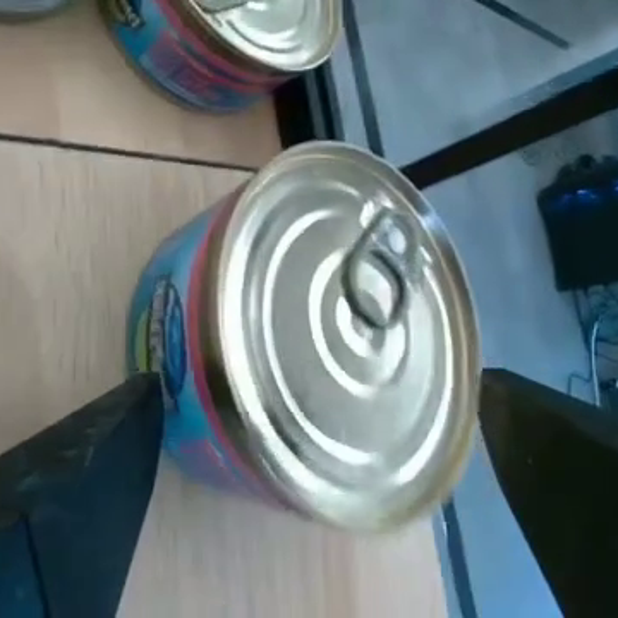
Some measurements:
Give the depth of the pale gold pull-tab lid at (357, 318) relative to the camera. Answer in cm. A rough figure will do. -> 12 cm
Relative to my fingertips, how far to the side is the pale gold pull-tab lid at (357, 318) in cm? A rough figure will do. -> 1 cm right
